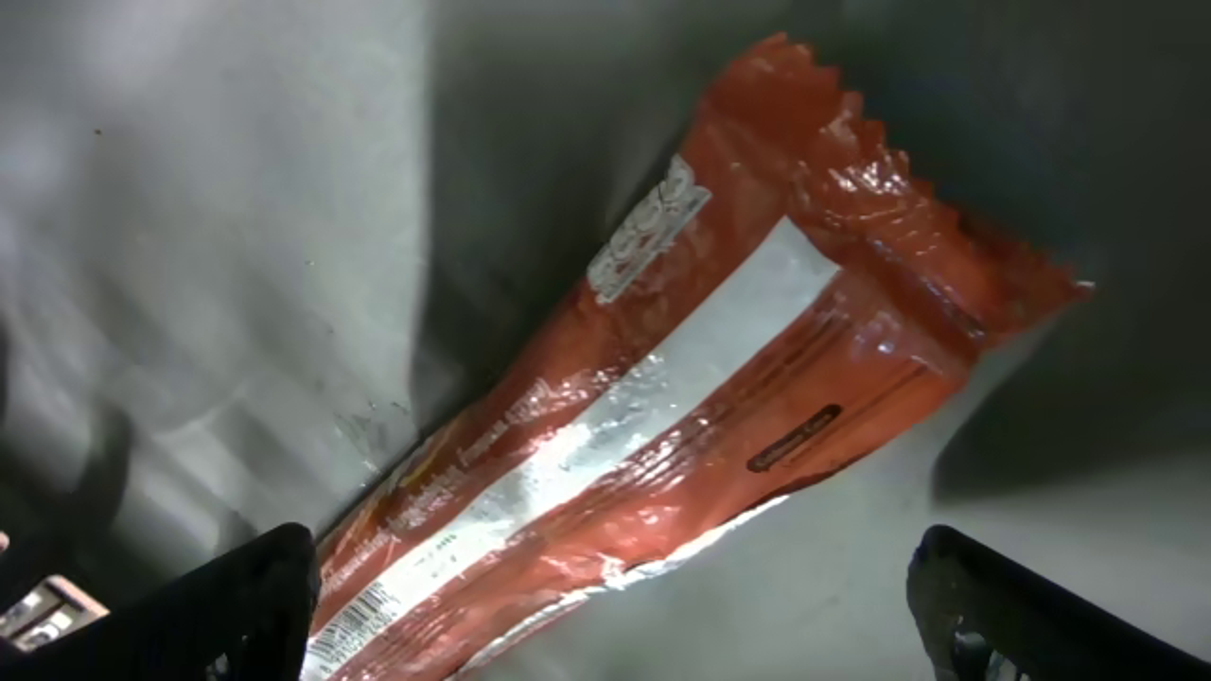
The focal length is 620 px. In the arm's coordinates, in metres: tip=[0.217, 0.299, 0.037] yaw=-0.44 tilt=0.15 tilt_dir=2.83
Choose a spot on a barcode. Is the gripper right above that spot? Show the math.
Barcode: at (360, 634)
Where the gripper would land: (603, 557)
Error right in the image ~ -0.051 m
Error up in the image ~ -0.037 m
Image right, in the arm's axes = (cos(yaw), sin(yaw)) = (cos(-0.44), sin(-0.44)) = (0.905, -0.426)
Image up, in the arm's axes = (-sin(yaw), cos(yaw)) = (0.426, 0.905)
Move = error right * image right + error up * image up = -0.051 * (0.905, -0.426) + (-0.037) * (0.426, 0.905) = (-0.062, -0.012) m
New position = tip + move = (0.217, 0.299) + (-0.062, -0.012) = (0.155, 0.287) m
Length of the move = sqrt((-0.062)**2 + (-0.012)**2) = 0.063 m
Lined up (within 0.02 m)? 0.063 >= 0.02, so no
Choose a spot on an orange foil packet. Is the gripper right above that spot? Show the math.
Orange foil packet: at (719, 379)
Where the gripper would land: (603, 557)
Error right in the image ~ 0.015 m
Error up in the image ~ 0.035 m
Image right, in the arm's axes = (cos(yaw), sin(yaw)) = (cos(-0.44), sin(-0.44)) = (0.905, -0.426)
Image up, in the arm's axes = (-sin(yaw), cos(yaw)) = (0.426, 0.905)
Move = error right * image right + error up * image up = 0.015 * (0.905, -0.426) + 0.035 * (0.426, 0.905) = (0.028, 0.025) m
New position = tip + move = (0.217, 0.299) + (0.028, 0.025) = (0.245, 0.324) m
Length of the move = sqrt(0.028**2 + 0.025**2) = 0.038 m
Lined up (within 0.02 m)? 0.038 >= 0.02, so no
